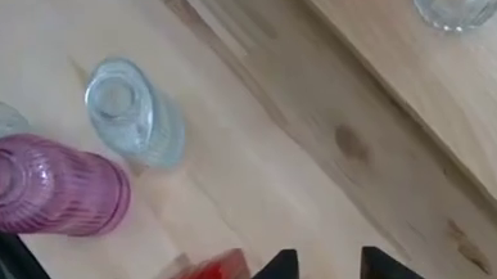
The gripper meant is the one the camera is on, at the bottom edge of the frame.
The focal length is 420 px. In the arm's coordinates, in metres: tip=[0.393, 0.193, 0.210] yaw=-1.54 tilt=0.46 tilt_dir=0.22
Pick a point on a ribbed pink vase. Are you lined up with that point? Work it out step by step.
Ribbed pink vase: at (39, 187)
Spot straight below the gripper: (330, 245)
Gap right in the image ≈ -0.167 m
Gap up in the image ≈ 0.035 m
Image right, in the arm's axes = (cos(yaw), sin(yaw)) = (cos(-1.54), sin(-1.54)) = (0.031, -1.000)
Image up, in the arm's axes = (-sin(yaw), cos(yaw)) = (1.000, 0.031)
Move = gap right · image right + gap up · image up = -0.167 · (0.031, -1.000) + 0.035 · (1.000, 0.031) = (0.030, 0.168) m
Target = tip + move = (0.393, 0.193) + (0.030, 0.168) = (0.423, 0.361) m
Distance to move = √(0.030² + 0.168²) = 0.171 m
Lined up (within 0.02 m)? 0.171 ≥ 0.02, so no
